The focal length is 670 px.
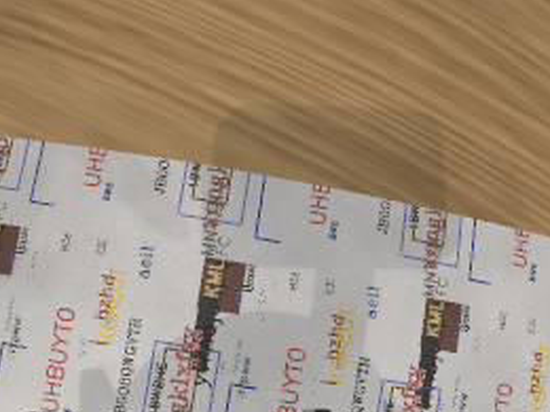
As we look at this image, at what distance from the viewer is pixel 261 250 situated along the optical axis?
0.615 feet

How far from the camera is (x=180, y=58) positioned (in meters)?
0.226

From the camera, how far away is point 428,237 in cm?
19.5

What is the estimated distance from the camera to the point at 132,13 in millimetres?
228

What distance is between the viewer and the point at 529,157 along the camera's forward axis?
0.235 metres
